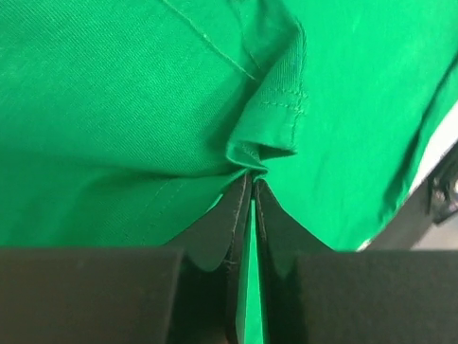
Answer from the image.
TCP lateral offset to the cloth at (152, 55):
left by 37mm
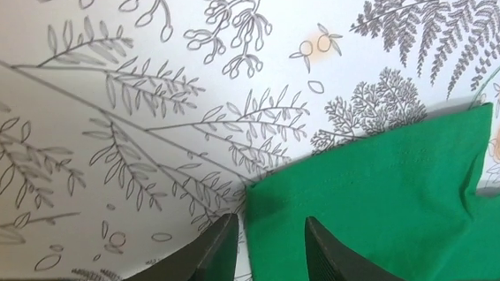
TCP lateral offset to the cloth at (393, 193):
right by 70mm
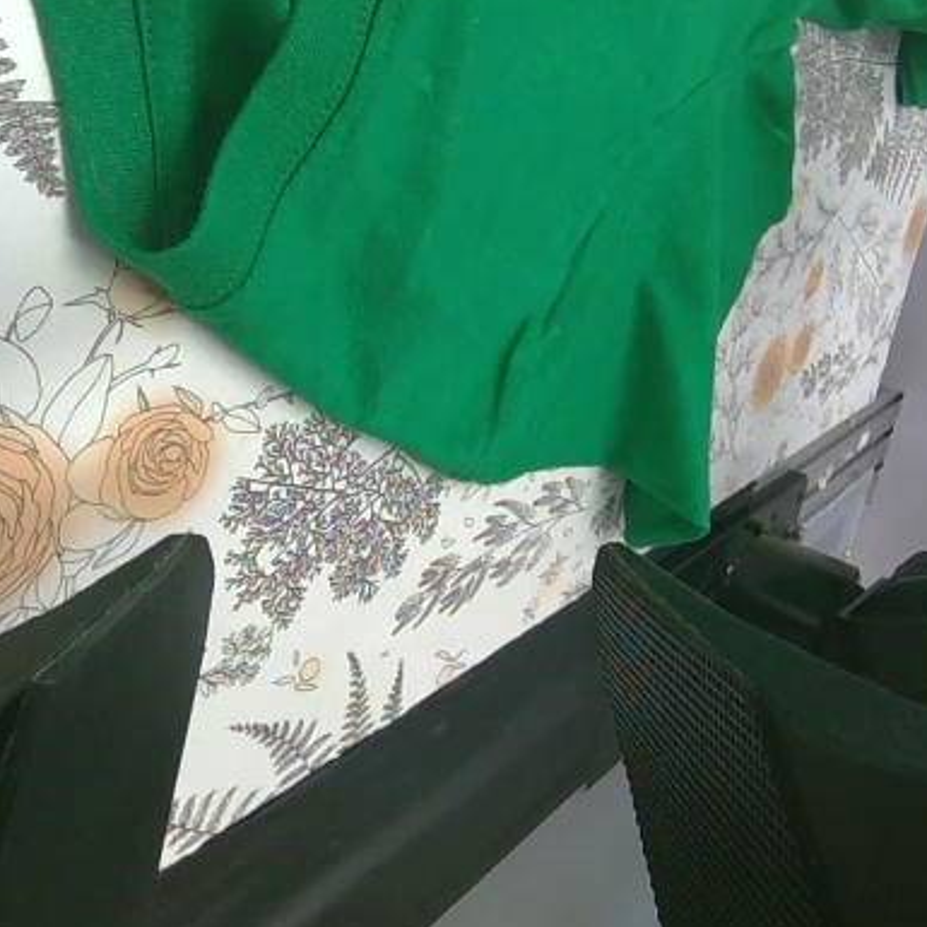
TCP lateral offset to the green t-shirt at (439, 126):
right by 9mm
